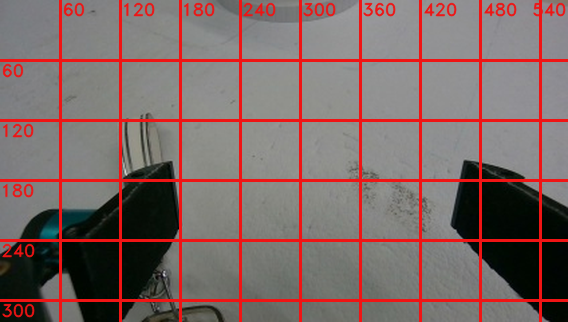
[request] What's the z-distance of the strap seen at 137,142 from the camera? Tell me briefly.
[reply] Roughly 16.5 centimetres.
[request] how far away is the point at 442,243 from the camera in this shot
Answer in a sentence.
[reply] Its depth is about 14.5 centimetres.
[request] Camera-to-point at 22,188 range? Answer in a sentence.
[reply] It's roughly 17.2 centimetres from the lens.
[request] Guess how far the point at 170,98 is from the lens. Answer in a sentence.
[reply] It's about 21.7 centimetres away.
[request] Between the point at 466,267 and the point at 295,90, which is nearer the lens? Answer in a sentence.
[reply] The point at 466,267 is nearer the lens.
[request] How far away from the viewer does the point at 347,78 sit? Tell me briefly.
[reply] Roughly 22.5 centimetres.
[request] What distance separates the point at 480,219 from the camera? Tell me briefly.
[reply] Around 8.3 centimetres.
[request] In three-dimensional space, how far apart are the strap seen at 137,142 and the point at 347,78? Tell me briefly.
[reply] Close to 15.5 centimetres.
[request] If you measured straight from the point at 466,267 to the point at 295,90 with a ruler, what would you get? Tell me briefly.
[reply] About 15.3 centimetres.
